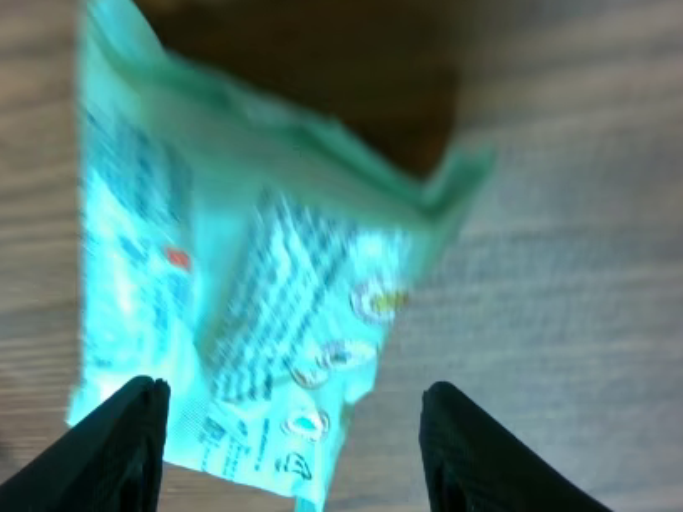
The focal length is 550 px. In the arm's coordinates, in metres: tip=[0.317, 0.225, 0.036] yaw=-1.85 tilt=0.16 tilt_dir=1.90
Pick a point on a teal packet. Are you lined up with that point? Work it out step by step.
Teal packet: pixel (203, 271)
Spot straight below the gripper: (320, 264)
Error right in the image ≈ -0.022 m
Error up in the image ≈ 0.011 m
Image right, in the arm's axes = (cos(yaw), sin(yaw)) = (cos(-1.85), sin(-1.85)) = (-0.276, -0.961)
Image up, in the arm's axes = (-sin(yaw), cos(yaw)) = (0.961, -0.276)
Move = error right · image right + error up · image up = -0.022 · (-0.276, -0.961) + 0.011 · (0.961, -0.276) = (0.017, 0.018) m
New position = tip + move = (0.317, 0.225) + (0.017, 0.018) = (0.334, 0.243) m
Length of the move = √(0.017² + 0.018²) = 0.025 m
Lined up (within 0.02 m)? 0.025 ≥ 0.02, so no
